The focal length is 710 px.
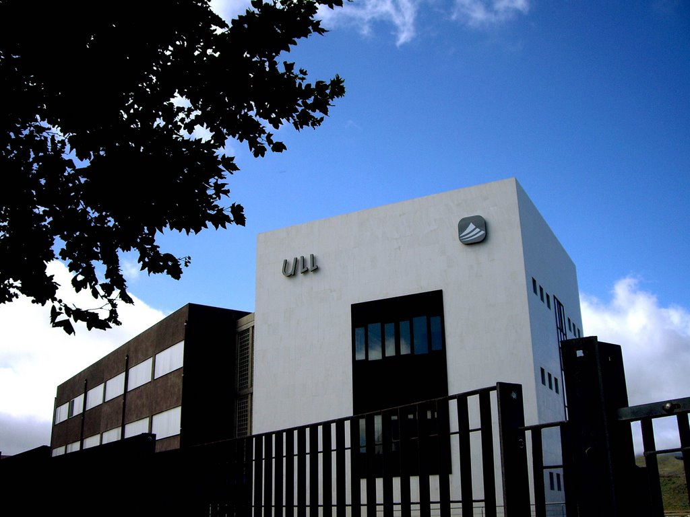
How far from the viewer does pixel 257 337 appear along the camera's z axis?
4112 centimetres

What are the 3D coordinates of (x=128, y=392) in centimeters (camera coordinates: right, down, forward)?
(-1519, 938, 4950)

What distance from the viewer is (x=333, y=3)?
873 centimetres

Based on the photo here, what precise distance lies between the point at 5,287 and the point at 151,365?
128ft

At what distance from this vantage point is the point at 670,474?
4406 mm

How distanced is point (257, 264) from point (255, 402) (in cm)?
822

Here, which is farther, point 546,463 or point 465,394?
point 546,463

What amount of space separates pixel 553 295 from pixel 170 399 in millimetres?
23123

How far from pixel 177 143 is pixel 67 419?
6112 cm

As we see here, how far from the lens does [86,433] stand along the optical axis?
5678 centimetres

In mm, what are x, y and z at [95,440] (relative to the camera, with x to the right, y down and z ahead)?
(-19262, 14063, 54469)

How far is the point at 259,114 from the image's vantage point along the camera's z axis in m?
9.02

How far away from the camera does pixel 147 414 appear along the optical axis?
147ft

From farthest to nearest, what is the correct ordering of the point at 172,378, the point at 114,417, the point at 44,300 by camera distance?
the point at 114,417 > the point at 172,378 > the point at 44,300

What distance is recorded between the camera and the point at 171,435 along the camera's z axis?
41.5 m

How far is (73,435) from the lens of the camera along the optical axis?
60.5m

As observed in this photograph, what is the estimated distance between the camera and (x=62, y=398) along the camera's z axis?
66500mm

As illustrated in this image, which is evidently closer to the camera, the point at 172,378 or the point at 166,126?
the point at 166,126

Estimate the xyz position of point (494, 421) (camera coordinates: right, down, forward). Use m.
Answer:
(6.40, 6.95, 30.14)

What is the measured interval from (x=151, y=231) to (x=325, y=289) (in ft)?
97.9

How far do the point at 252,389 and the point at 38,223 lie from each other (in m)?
33.7

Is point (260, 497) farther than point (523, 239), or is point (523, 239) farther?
point (523, 239)

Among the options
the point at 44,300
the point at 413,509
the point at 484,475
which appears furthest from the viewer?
the point at 413,509
